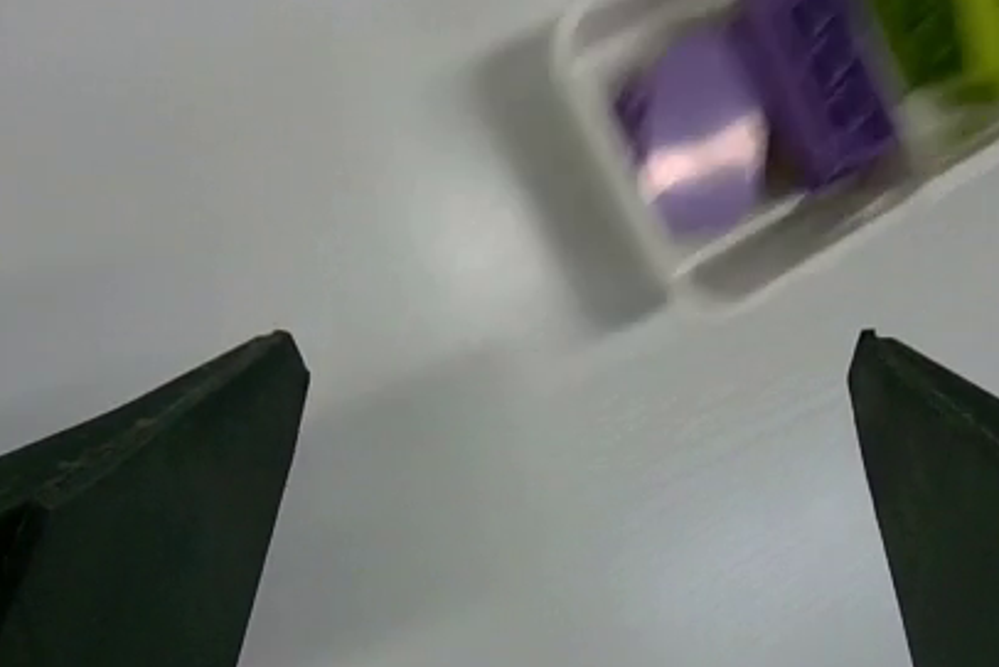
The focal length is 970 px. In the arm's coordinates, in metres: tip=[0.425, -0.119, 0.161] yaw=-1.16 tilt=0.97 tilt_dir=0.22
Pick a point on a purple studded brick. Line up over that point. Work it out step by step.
Purple studded brick: at (800, 30)
Where the gripper would land: (461, 333)
Error right in the picture ~ 0.091 m
Error up in the picture ~ 0.087 m
Picture right, in the arm's axes = (cos(yaw), sin(yaw)) = (cos(-1.16), sin(-1.16)) = (0.399, -0.917)
Picture up, in the arm's axes = (-sin(yaw), cos(yaw)) = (0.917, 0.399)
Move = error right * picture right + error up * picture up = 0.091 * (0.399, -0.917) + 0.087 * (0.917, 0.399) = (0.116, -0.049) m
New position = tip + move = (0.425, -0.119) + (0.116, -0.049) = (0.541, -0.168) m
Distance to move = sqrt(0.116**2 + (-0.049)**2) = 0.126 m
Already lined up (within 0.02 m)? 0.126 >= 0.02, so no
